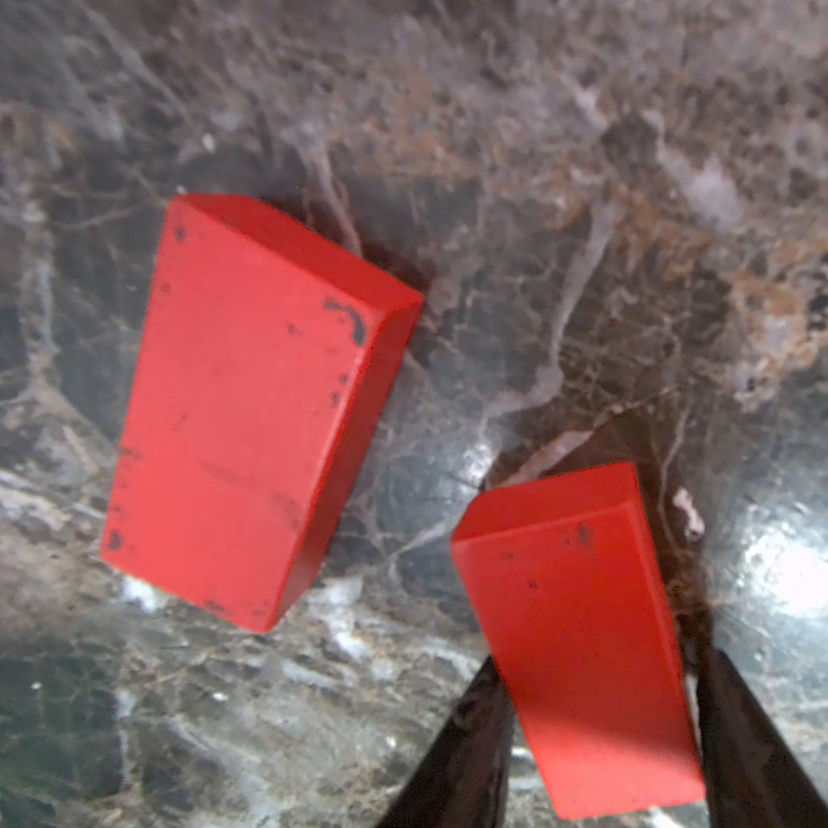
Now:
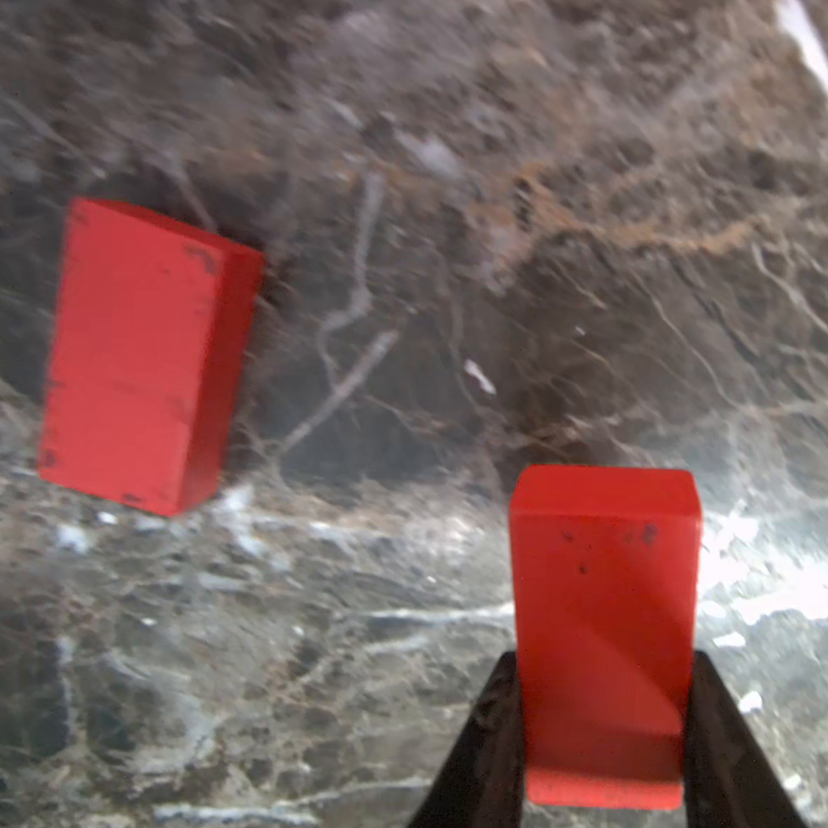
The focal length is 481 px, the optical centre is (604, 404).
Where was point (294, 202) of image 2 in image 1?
[480, 230]
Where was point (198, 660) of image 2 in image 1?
[271, 746]
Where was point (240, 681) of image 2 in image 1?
[316, 776]
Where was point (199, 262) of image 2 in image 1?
[343, 324]
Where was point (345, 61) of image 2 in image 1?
[603, 17]
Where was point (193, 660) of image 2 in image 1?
[265, 744]
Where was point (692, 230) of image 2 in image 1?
out of view
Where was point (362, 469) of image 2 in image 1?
hidden
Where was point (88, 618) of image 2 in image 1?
[151, 679]
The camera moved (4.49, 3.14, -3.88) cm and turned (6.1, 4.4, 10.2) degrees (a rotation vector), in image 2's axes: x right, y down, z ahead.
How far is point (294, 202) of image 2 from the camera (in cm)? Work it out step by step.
Match in image 1: (480, 230)
Lens distortion: small, but non-square pixels can throw off triangulation
Estimated depth ≈ 11.3 cm
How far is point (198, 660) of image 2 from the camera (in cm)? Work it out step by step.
Match in image 1: (271, 746)
Lens distortion: small, but non-square pixels can throw off triangulation
Estimated depth ≈ 13.6 cm
